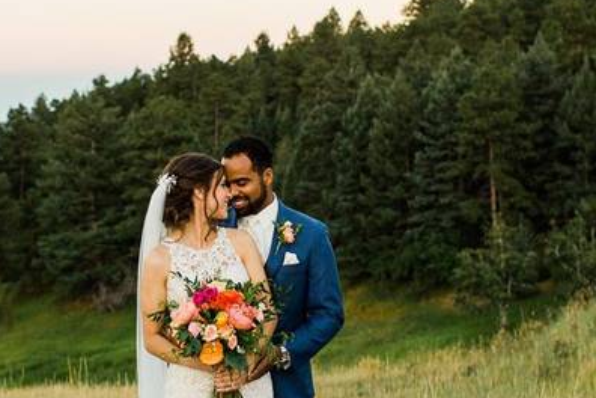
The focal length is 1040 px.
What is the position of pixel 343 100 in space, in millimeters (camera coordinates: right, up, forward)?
(3147, 6848, 73005)

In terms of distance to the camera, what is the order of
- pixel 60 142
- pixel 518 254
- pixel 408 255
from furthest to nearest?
pixel 60 142 → pixel 408 255 → pixel 518 254

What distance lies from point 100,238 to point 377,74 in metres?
24.1

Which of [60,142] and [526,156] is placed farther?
[60,142]

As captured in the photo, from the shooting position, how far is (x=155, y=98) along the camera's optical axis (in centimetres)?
7602

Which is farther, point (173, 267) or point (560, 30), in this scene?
point (560, 30)

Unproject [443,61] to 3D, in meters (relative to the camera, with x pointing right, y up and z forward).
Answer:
(8.76, 8.35, 64.05)

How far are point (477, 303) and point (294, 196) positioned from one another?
21364 millimetres

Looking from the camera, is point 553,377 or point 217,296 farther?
point 553,377

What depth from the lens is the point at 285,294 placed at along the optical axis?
570 centimetres

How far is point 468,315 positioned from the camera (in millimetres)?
49706

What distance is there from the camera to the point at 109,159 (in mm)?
64499

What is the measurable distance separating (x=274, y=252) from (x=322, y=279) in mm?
311

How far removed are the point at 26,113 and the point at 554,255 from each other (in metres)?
41.3

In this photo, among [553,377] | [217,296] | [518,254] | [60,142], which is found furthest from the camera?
[60,142]

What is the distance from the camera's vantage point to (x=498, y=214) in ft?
172

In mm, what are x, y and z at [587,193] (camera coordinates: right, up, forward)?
(14636, 257, 53909)

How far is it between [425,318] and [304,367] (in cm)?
4571

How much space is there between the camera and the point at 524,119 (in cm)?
5626

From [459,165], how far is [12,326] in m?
28.2

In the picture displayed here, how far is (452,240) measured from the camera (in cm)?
5449

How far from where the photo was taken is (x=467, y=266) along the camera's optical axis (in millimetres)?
46595

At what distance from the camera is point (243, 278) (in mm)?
5528
